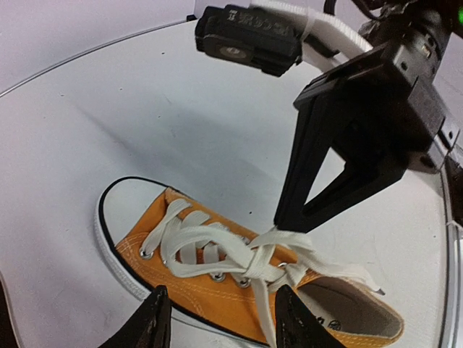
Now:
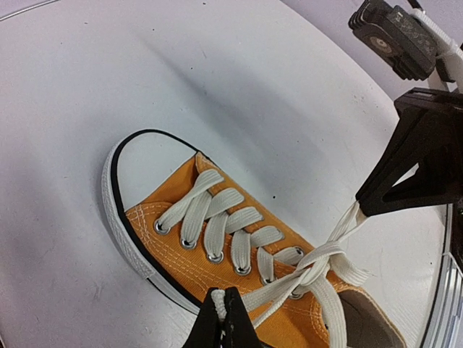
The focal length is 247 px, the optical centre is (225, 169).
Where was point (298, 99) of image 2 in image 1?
[262, 120]
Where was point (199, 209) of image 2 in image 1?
[172, 232]
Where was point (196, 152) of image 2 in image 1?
[166, 188]
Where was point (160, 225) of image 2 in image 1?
[144, 252]
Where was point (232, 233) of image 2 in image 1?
[203, 247]
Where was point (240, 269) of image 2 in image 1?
[216, 276]
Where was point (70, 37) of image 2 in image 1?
[50, 110]
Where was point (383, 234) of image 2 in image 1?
[372, 222]
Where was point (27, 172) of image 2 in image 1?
[35, 231]
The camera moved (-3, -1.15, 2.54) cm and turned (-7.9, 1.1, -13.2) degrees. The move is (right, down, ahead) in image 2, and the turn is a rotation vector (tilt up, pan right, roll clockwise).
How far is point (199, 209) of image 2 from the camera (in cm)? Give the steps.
Same point in image 1: (172, 232)
Lens distortion: small
Corrected for the turn = (172, 232) rotated by (7.9, -1.1, 13.2) degrees = (159, 183)
Parallax in x = 159 - 199 = -40 px
Pixels from centre = 159 - 225 = -66 px
Depth = (focal length * move right - pixels from centre * move ahead) / parallax = (247 * (-3) - (-66) * 2.54) / (-40) = (-741 - (-167.64)) / (-40) = -573.36 / (-40) = 14.3 cm
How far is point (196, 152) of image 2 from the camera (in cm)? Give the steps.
Same point in image 1: (166, 188)
Lens distortion: small
Corrected for the turn = (166, 188) rotated by (7.9, -1.1, 13.2) degrees = (162, 140)
Parallax in x = 162 - 196 = -34 px
Pixels from centre = 162 - 225 = -63 px
Depth = (focal length * move right - pixels from centre * move ahead) / parallax = (247 * (-3) - (-63) * 2.54) / (-34) = (-741 - (-160.02)) / (-34) = -580.98 / (-34) = 17.1 cm
